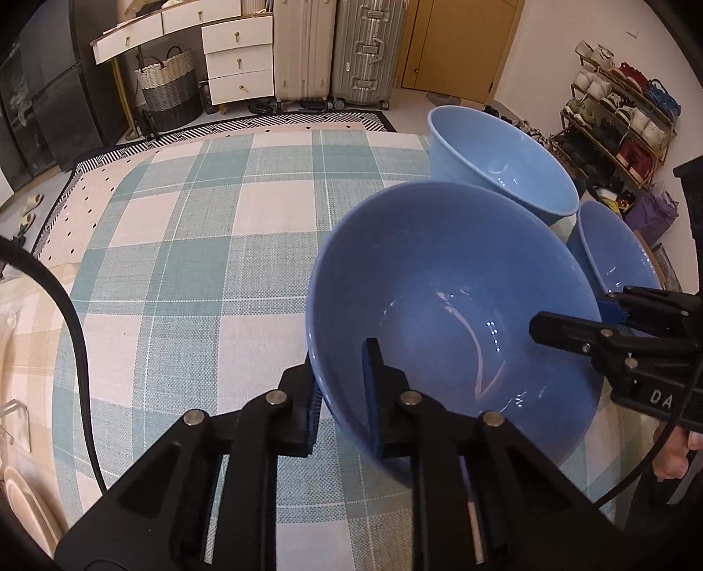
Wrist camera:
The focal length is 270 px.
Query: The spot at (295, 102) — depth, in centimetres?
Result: The spot at (295, 102) sits about 161.7 cm away.
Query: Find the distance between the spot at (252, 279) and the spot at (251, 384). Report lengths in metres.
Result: The distance is about 0.096 m.
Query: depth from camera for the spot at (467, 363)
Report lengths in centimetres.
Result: Maybe 18.3 cm.
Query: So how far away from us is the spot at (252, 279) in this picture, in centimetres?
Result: About 23.8 cm from the camera.
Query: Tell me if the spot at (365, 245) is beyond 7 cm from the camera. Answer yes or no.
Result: yes
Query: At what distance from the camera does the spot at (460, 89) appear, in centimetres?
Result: 215.3 cm from the camera.
